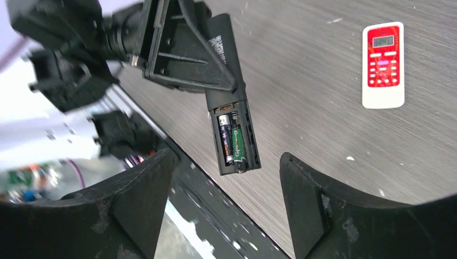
[request] how far left-right is the green battery at [237, 142] relative to the hand
In cm, please. Reply in plain English.
[reply] Lining my fingers up with the green battery at [237, 142] takes a sideways move of 1.0 centimeters right.
[request] Is the remote at [225, 65] less than 4.2 centimeters away from the gripper tips or not? Write 1 for yes and 0 for no.
[reply] 0
[request] How far does the TCP still need to travel forward to reach the level of the green battery at [237, 142]? In cm, please. Reply in plain English.
[reply] The remaining forward travel before the fingers are even with the green battery at [237, 142] is 4.0 centimeters.
